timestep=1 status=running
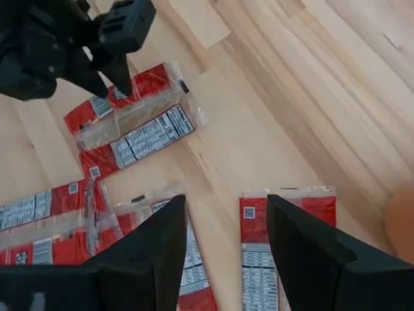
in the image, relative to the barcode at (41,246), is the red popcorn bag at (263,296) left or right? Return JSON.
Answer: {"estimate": "right"}
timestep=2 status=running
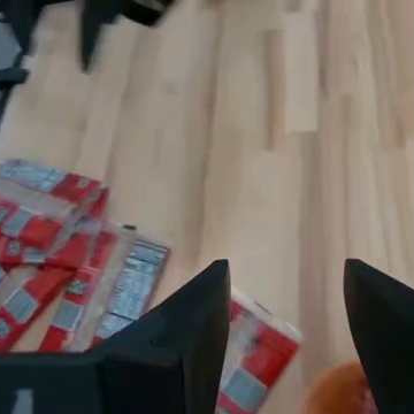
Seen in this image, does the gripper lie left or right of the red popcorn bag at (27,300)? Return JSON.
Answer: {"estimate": "right"}
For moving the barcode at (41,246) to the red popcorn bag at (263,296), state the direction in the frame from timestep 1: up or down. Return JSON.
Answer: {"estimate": "down"}
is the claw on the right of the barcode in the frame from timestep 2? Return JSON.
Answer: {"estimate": true}
